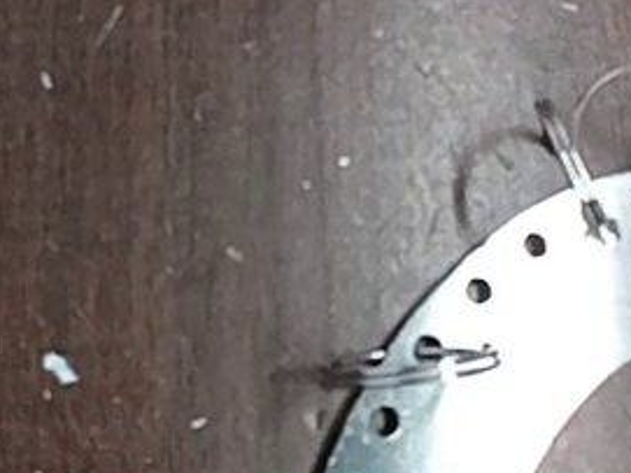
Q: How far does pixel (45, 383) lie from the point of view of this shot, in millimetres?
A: About 96 millimetres from the camera.
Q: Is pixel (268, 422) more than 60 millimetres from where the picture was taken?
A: Yes
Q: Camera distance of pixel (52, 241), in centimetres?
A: Depth: 10.0 centimetres.
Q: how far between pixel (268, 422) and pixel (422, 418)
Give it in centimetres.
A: approx 2.1 centimetres
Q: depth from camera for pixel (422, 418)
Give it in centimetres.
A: Depth: 10.4 centimetres.
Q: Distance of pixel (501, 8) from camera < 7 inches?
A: Yes
